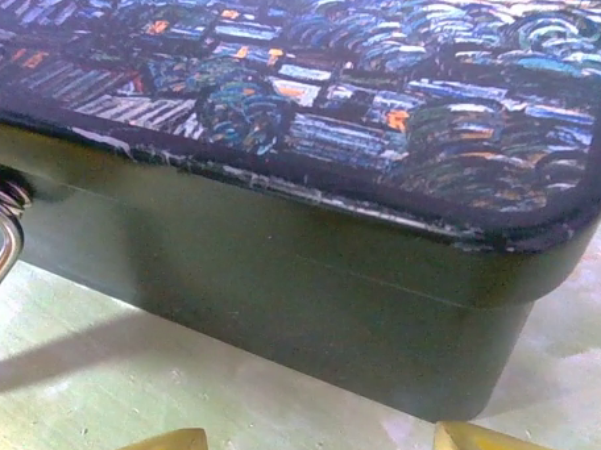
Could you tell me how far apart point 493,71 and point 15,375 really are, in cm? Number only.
15.5
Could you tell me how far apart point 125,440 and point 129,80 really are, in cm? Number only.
9.7
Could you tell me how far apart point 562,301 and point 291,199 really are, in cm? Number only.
10.2
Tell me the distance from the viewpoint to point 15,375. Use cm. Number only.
15.4
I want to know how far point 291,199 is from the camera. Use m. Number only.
0.074
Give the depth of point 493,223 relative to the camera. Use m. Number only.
0.066
